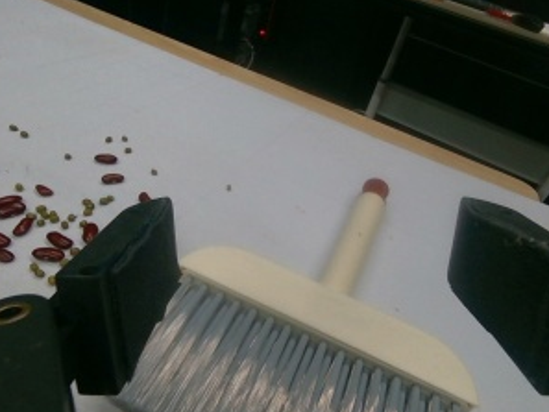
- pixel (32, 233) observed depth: 9.2 inches.
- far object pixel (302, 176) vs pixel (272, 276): Pixel (302, 176).
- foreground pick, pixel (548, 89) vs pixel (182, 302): Pixel (182, 302).
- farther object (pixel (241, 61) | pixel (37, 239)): Pixel (241, 61).
